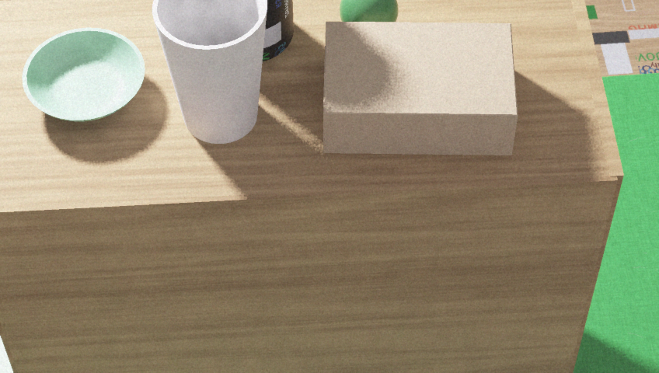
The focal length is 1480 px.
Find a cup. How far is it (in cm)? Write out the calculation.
Pixel: (214, 71)
Endpoints: (169, 71), (260, 71)
Apparent size = 260 − 169 = 91 px
Physical size ≈ 6.0 cm
Depth = focal length × physical size ÷ apparent size = 1480 × 6.0 ÷ 91 = 97.6 cm
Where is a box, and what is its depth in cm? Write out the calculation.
Pixel: (419, 88)
Endpoints: (324, 87), (515, 89)
Apparent size = √((515 − 324)² + (89 − 87)²) = 191 px
Physical size ≈ 12.9 cm
Depth = focal length × physical size ÷ apparent size = 1480 × 12.9 ÷ 191 = 100.0 cm
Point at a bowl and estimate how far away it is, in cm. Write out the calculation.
Pixel: (83, 74)
Endpoints: (22, 74), (144, 74)
Apparent size = 144 − 22 = 122 px
Physical size ≈ 8.5 cm
Depth = focal length × physical size ÷ apparent size = 1480 × 8.5 ÷ 122 = 103.1 cm
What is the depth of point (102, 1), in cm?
110.7
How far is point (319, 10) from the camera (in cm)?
110.0
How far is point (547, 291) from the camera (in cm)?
111.3
